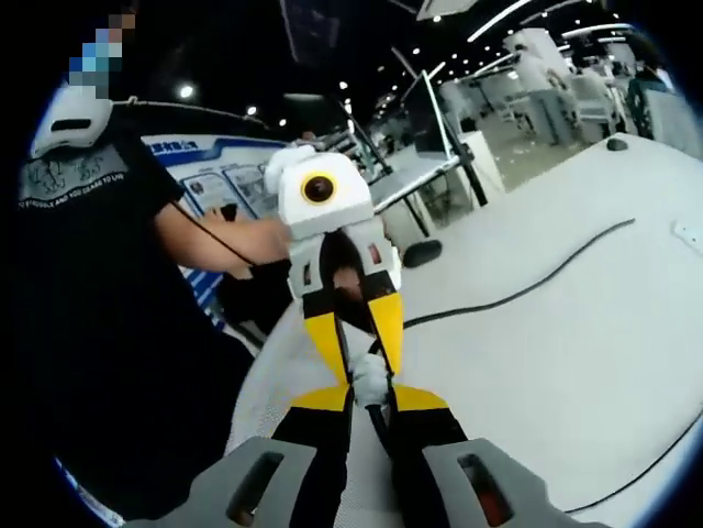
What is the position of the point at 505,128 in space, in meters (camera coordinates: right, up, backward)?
(2.720, 2.742, -3.119)

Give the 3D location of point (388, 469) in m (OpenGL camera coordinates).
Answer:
(0.031, -0.229, -0.199)

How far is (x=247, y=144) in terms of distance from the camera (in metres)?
2.559

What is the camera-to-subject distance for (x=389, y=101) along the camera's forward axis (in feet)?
12.581

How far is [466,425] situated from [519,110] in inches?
174.48

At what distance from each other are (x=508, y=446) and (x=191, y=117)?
3.175 meters

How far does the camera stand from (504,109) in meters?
2.802

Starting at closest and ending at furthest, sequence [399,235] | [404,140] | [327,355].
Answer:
[327,355], [399,235], [404,140]

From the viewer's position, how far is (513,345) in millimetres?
235

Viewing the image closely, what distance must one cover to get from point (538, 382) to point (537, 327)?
0.078 metres

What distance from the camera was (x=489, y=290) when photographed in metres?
0.331

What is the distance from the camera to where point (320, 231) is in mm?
180

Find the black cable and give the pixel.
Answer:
[450, 312]

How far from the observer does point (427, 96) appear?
16.90 inches

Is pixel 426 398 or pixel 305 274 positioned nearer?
pixel 426 398

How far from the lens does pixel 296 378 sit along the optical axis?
269mm

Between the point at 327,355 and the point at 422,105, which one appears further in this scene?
the point at 422,105

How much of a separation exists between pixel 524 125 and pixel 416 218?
3.374 m
